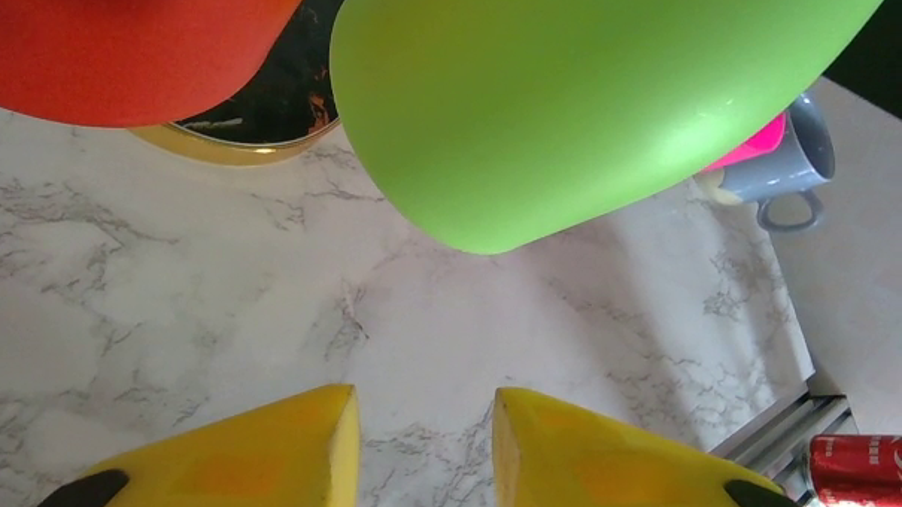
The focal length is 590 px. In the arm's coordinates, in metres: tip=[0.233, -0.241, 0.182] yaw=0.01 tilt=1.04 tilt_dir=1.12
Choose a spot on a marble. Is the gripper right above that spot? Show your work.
Marble: at (145, 295)
Where the gripper would land: (156, 435)
Gap right in the image ≈ -0.013 m
Gap up in the image ≈ 0.053 m
Image right, in the arm's axes = (cos(yaw), sin(yaw)) = (cos(0.01), sin(0.01)) = (1.000, 0.010)
Image up, in the arm's axes = (-sin(yaw), cos(yaw)) = (-0.010, 1.000)
Move = gap right · image right + gap up · image up = -0.013 · (1.000, 0.010) + 0.053 · (-0.010, 1.000) = (-0.014, 0.053) m
New position = tip + move = (0.233, -0.241) + (-0.014, 0.053) = (0.219, -0.188) m
Length of the move = √((-0.014)² + 0.053²) = 0.055 m
Lined up (within 0.02 m)? 0.055 ≥ 0.02, so no
